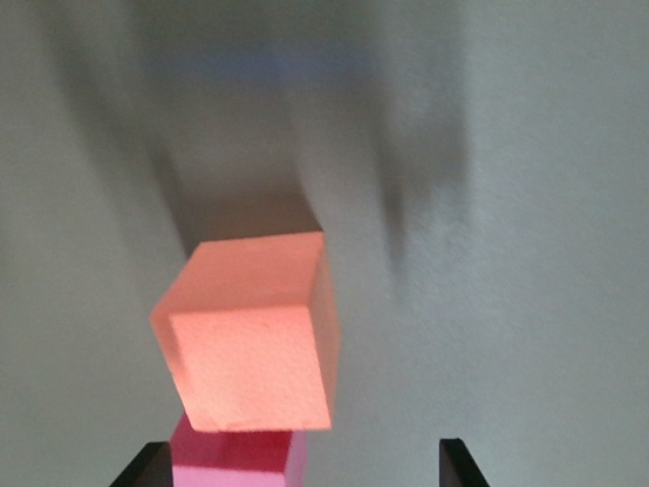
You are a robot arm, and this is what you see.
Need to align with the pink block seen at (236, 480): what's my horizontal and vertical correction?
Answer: 35mm left / 36mm down
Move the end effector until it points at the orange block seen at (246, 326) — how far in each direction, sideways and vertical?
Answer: 21mm left / 44mm up
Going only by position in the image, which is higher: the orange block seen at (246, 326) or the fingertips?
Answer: the orange block seen at (246, 326)
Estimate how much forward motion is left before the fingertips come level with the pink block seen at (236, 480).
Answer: 38mm
